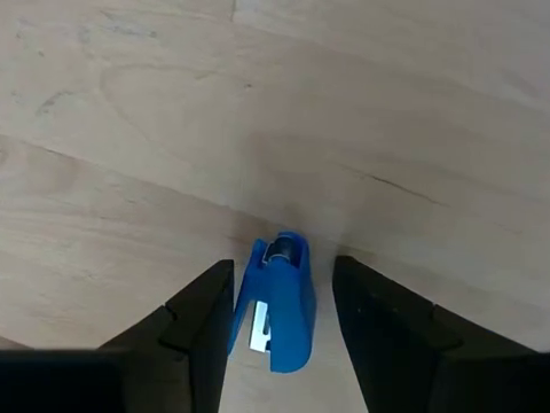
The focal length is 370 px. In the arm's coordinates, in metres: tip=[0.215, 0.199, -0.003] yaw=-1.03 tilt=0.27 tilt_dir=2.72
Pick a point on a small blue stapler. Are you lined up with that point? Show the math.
Small blue stapler: pixel (277, 304)
Going straight down, the gripper lands at: (282, 271)
Offset right in the picture ≈ 0.001 m
Offset up in the picture ≈ 0.002 m
Picture right, in the arm's axes = (cos(yaw), sin(yaw)) = (cos(-1.03), sin(-1.03)) = (0.515, -0.857)
Picture up, in the arm's axes = (-sin(yaw), cos(yaw)) = (0.857, 0.515)
Move = offset right × picture right + offset up × picture up = 0.001 × (0.515, -0.857) + 0.002 × (0.857, 0.515) = (0.002, 0.000) m
Target = tip + move = (0.215, 0.199) + (0.002, 0.000) = (0.217, 0.199) m
Distance to move = √(0.002² + 0.000²) = 0.002 m
Lined up (within 0.02 m)? 0.002 < 0.02, so yes
